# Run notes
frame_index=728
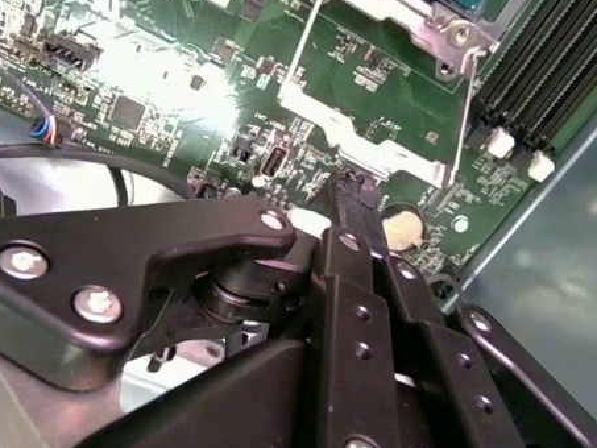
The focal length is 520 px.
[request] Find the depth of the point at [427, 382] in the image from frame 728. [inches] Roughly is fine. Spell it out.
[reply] four inches
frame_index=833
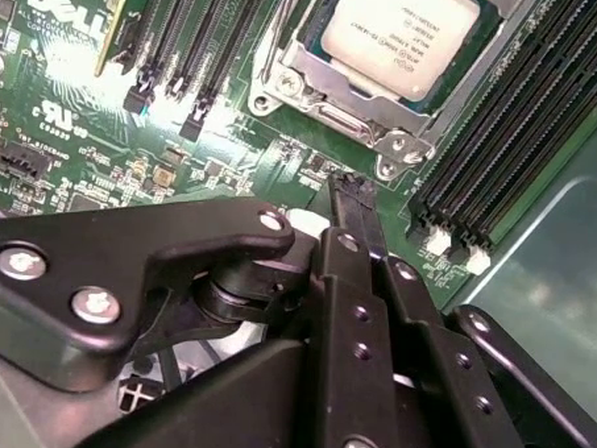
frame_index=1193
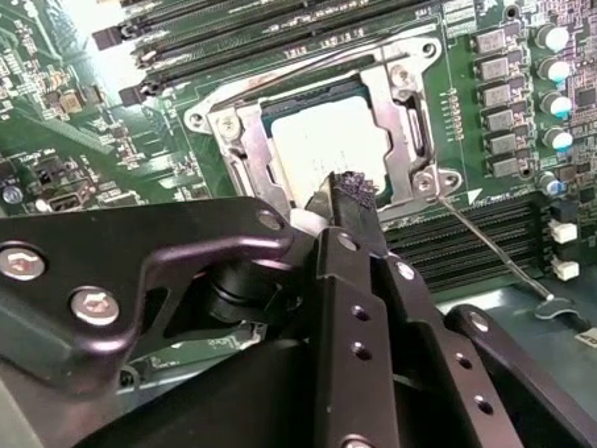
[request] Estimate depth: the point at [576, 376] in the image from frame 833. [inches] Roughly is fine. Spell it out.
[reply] six inches
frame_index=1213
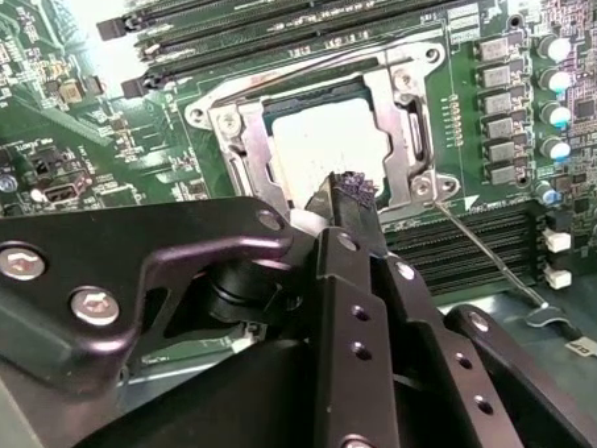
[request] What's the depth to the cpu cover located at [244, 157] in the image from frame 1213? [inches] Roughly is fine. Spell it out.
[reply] eight inches
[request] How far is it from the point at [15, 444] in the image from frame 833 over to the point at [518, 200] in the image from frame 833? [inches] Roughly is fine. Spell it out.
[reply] eight inches
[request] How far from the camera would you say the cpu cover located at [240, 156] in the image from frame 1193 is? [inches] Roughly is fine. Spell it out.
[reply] eight inches
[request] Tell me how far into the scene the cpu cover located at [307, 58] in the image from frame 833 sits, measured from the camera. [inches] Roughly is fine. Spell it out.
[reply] seven inches
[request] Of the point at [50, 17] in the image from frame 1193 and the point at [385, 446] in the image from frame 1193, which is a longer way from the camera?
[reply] the point at [50, 17] in the image from frame 1193
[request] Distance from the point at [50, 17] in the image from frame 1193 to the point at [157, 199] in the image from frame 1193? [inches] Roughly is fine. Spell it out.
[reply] three inches
